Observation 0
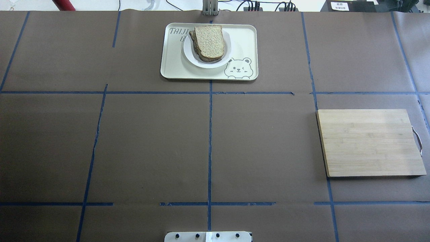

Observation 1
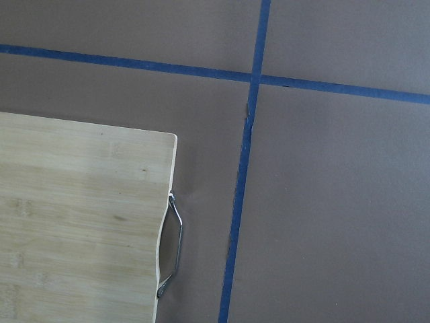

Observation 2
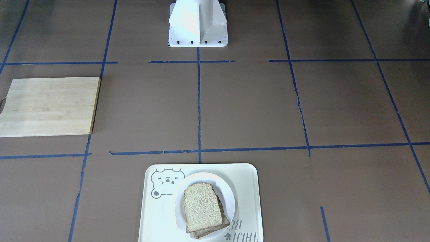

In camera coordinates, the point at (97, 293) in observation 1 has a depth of 13.7 in.
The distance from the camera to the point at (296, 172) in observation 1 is 13.9 in.
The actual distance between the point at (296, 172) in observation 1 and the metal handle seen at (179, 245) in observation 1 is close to 6.2 in.
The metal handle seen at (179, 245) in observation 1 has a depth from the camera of 14.0 in.
